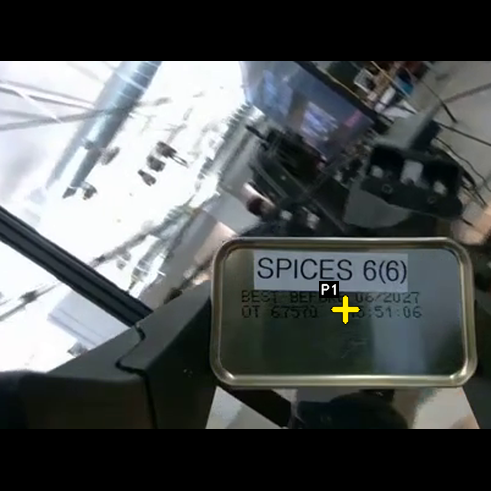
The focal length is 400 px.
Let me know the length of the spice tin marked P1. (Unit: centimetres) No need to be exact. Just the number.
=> 6
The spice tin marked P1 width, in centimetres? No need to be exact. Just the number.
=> 3
